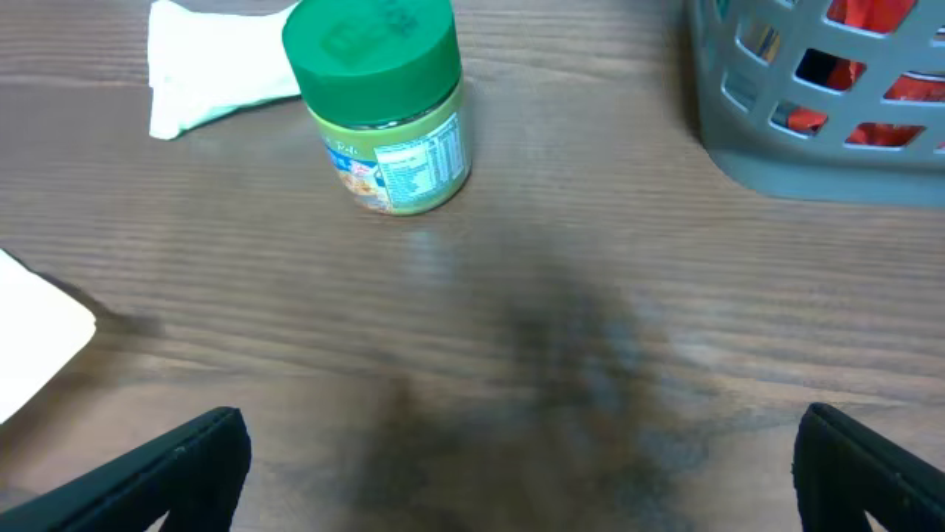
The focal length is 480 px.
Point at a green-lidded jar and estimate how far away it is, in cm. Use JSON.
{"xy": [372, 49], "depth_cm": 17.5}
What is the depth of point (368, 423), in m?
0.186
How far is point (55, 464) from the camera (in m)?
0.185
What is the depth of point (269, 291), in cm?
21.9
